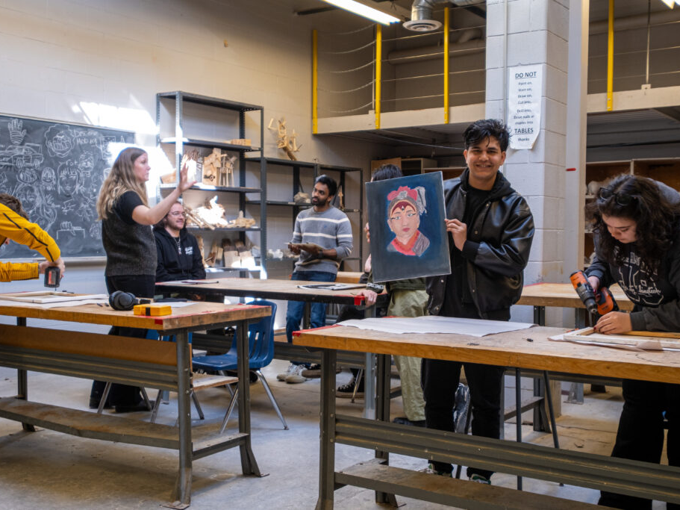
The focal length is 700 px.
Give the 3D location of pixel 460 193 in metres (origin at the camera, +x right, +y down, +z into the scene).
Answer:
(0.50, -0.25, 2.90)

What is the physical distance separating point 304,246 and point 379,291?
4.32 feet

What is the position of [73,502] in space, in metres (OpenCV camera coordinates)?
(-1.16, 1.08, 3.08)

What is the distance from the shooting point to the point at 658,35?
29.0 ft

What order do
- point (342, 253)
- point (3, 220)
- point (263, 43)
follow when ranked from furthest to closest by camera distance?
point (263, 43) → point (342, 253) → point (3, 220)

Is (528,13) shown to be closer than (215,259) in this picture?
Yes

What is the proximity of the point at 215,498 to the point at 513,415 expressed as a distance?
1.51 metres

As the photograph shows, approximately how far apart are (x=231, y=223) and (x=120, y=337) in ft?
13.5

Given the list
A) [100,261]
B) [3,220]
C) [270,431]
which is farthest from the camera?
[100,261]

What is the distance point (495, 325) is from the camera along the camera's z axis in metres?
2.54

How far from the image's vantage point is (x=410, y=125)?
837cm

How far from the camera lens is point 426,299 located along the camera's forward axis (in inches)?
159

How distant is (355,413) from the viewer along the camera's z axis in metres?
4.64

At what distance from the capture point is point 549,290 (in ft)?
13.7

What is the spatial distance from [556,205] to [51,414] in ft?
10.8

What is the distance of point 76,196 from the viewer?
6.18 metres

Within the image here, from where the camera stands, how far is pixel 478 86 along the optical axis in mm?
9971

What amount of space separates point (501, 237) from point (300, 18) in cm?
686

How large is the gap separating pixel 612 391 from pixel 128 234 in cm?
379

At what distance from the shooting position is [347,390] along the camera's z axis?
529 cm

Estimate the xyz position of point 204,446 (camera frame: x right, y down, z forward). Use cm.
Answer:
(-62, 87, 322)

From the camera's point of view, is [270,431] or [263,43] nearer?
[270,431]
